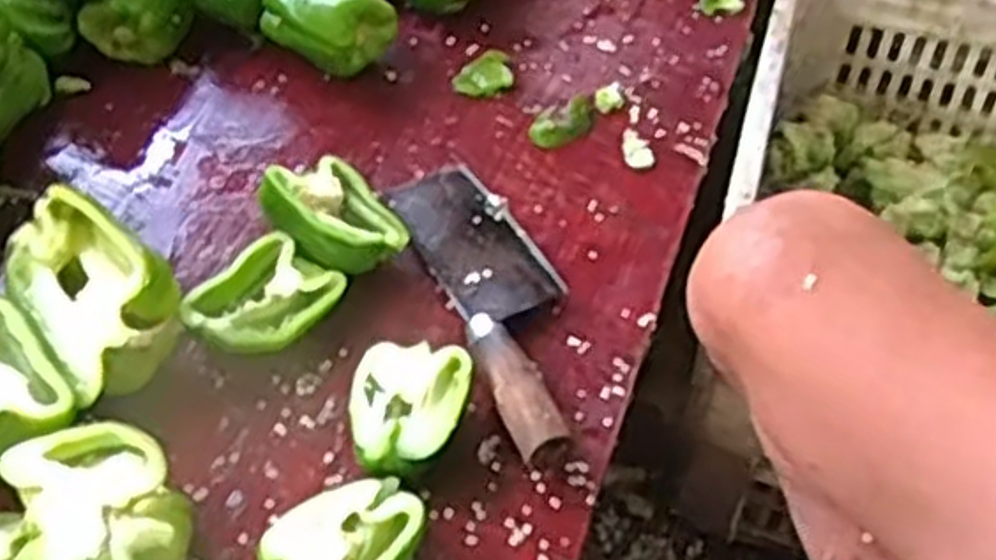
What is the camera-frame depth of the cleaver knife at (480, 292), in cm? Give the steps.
Opposite edges: (427, 173), (569, 443)
True size parallel to the image plane ≈ 17.5 cm
Size in the image = √((569 − 427)² + (443 − 173)²) = 305 px
Focal length ≈ 1130 px
Depth = focal length × true size ÷ size in the image = 1130 × 17.5 ÷ 305 = 64.8 cm
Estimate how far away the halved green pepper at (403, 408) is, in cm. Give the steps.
Opposite edges: (411, 344), (410, 474)
True size parallel to the image plane ≈ 6.9 cm
Size in the image = √((411 − 410)² + (474 − 344)²) = 130 px
Depth = focal length × true size ÷ size in the image = 1130 × 6.9 ÷ 130 = 60.0 cm
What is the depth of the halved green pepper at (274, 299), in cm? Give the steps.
Opposite edges: (182, 319), (347, 280)
True size parallel to the image plane ≈ 9.5 cm
Size in the image = √((347 − 182)² + (319 − 280)²) = 170 px
Depth = focal length × true size ÷ size in the image = 1130 × 9.5 ÷ 170 = 63.1 cm
